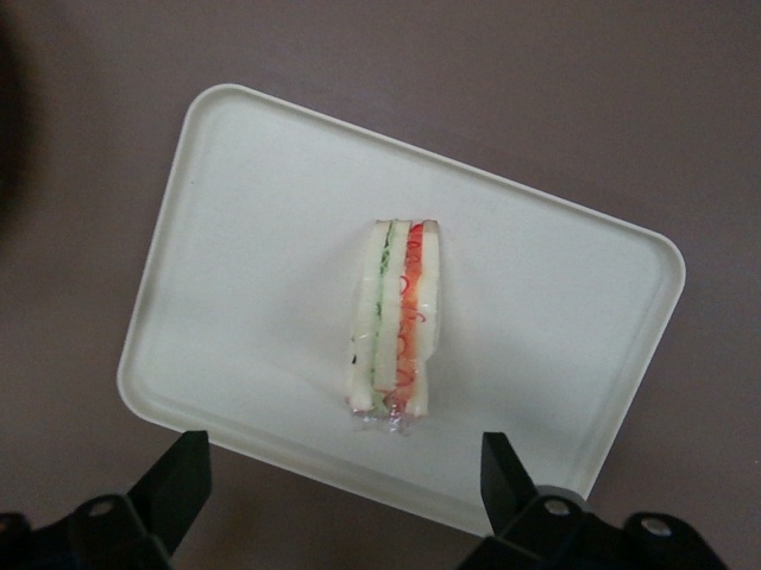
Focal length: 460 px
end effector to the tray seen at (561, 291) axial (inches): 7.2
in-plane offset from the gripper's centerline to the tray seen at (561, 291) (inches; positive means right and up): +5.7, +0.9
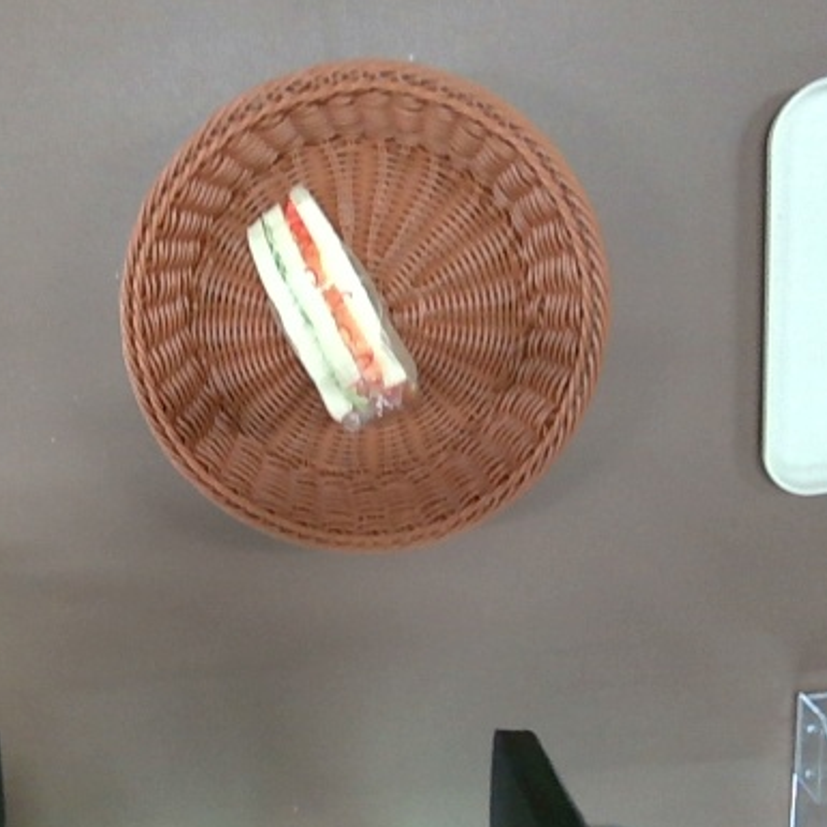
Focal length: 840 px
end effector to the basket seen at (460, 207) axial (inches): 15.1
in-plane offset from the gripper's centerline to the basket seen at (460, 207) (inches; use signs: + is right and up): +4.1, +6.2
